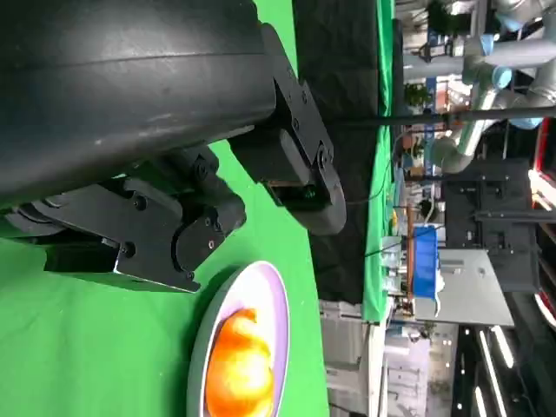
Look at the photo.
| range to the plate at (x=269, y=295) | 398 mm |
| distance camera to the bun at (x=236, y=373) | 255 mm |
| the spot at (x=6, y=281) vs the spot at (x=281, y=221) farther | the spot at (x=281, y=221) |
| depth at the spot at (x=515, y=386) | 5028 mm |
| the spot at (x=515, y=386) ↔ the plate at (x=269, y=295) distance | 6320 mm |
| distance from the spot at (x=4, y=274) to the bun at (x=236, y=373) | 170 mm |
